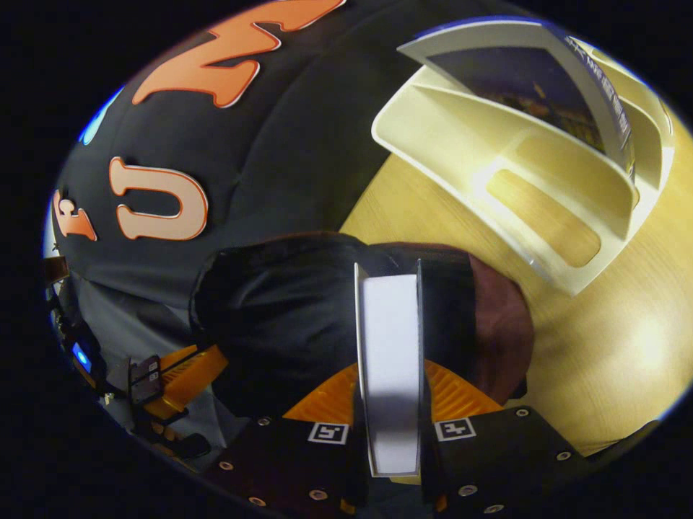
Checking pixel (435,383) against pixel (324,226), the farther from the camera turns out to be pixel (324,226).
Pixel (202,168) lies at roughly 36.6 cm from the camera.
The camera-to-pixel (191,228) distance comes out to 46.9 cm.
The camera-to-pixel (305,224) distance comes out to 61.6 cm.
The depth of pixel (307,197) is 54.3 cm.
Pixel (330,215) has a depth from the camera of 61.6 cm.
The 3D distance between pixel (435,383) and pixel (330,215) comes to 56.5 cm.
